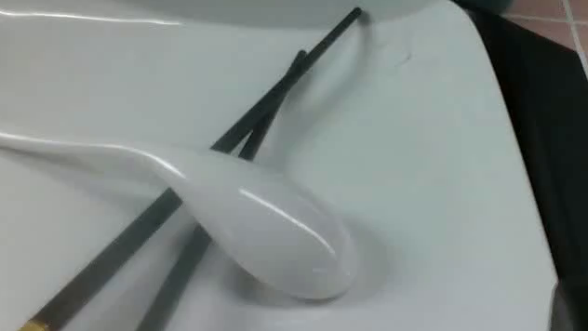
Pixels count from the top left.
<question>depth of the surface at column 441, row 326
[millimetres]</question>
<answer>262 millimetres.</answer>
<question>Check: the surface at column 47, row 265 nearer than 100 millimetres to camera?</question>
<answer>No.</answer>
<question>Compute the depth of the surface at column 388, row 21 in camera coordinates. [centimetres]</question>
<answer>37.5 centimetres.</answer>
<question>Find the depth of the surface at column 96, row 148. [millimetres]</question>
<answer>310 millimetres.</answer>
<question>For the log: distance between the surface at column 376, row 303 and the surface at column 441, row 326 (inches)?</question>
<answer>0.9 inches.</answer>
